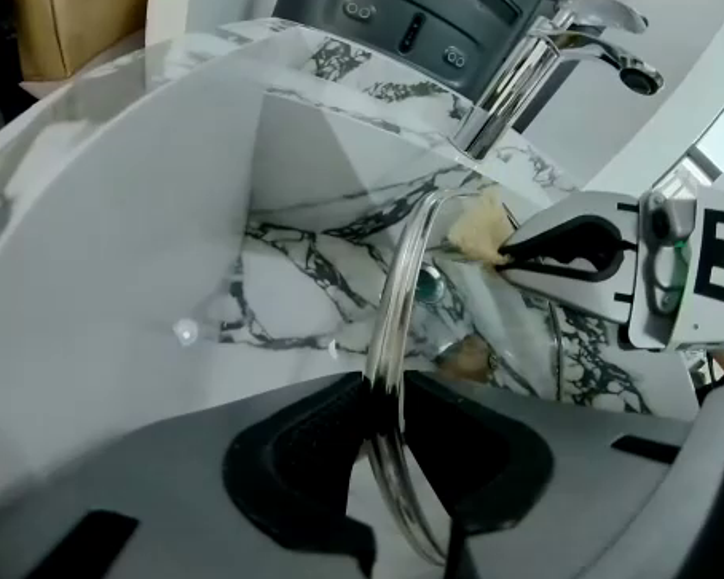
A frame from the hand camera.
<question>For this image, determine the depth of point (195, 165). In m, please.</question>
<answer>0.071 m</answer>
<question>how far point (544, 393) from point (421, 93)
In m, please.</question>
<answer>0.388 m</answer>
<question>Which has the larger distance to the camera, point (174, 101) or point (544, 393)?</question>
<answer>point (544, 393)</answer>
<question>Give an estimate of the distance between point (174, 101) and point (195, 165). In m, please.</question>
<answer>0.032 m</answer>
